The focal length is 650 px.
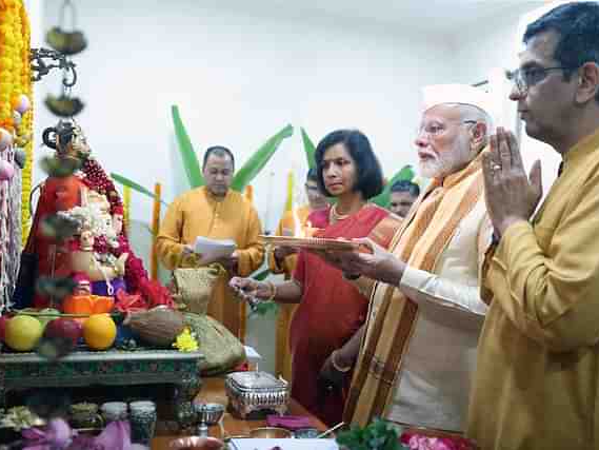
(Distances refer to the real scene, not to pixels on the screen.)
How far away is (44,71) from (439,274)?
1.32 meters

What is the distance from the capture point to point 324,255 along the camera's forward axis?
211 centimetres

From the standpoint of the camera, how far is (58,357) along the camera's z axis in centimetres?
63

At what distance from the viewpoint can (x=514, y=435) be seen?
4.16 ft

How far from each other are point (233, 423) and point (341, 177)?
133 centimetres

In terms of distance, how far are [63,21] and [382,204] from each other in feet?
15.8

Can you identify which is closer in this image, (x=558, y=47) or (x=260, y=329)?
(x=558, y=47)

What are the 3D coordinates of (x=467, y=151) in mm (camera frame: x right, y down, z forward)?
(544, -238, 2081)

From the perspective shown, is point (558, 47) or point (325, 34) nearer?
point (558, 47)

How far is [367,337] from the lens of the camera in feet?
6.94

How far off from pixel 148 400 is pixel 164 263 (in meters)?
3.18

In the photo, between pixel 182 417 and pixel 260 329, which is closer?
pixel 182 417

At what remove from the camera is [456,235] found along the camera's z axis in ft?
6.31

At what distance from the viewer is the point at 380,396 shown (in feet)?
6.51

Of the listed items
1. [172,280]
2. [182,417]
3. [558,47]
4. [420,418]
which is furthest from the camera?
[172,280]

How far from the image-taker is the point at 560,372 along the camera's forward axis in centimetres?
122

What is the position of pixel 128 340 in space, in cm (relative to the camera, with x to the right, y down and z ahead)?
(-43, 29, 163)

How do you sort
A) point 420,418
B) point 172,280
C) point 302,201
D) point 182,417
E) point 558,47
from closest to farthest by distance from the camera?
point 558,47, point 182,417, point 420,418, point 172,280, point 302,201

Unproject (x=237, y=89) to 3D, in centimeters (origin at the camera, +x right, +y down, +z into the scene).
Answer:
(-55, -120, 572)

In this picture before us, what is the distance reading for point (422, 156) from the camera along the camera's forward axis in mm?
2116

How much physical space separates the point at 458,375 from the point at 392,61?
16.2 ft

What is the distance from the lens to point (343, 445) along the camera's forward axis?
1254mm

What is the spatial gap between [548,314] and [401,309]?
87cm
